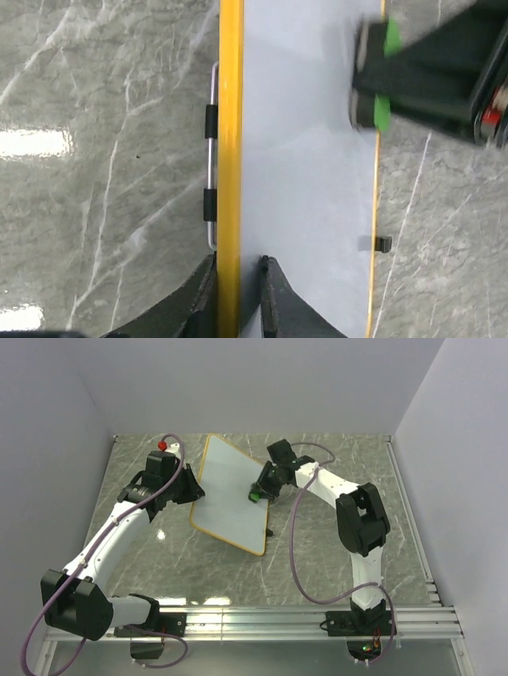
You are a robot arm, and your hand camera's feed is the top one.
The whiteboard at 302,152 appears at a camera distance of 0.19 m.
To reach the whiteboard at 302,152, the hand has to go right.
